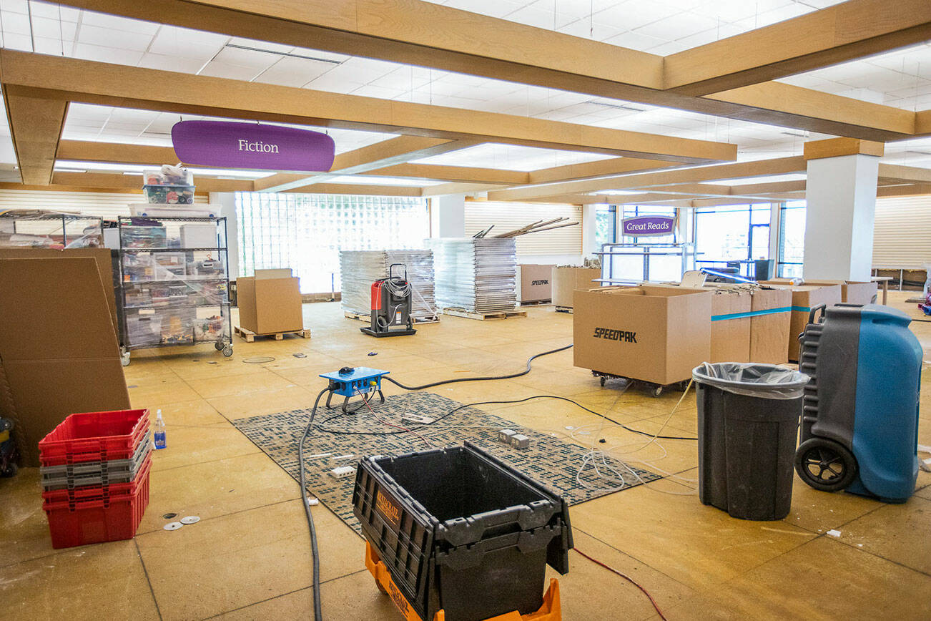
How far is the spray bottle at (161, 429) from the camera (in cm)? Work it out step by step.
Edge pixels: (158, 408), (160, 449)
True size ≈ 29.5 cm
Size in pixels = √((160 − 158)² + (449 − 408)²) = 41 px
Focal length ≈ 610 px
Distance from the camera = focal length × true size / size in pixels = 610 × 29.5 / 41 = 438.9 cm
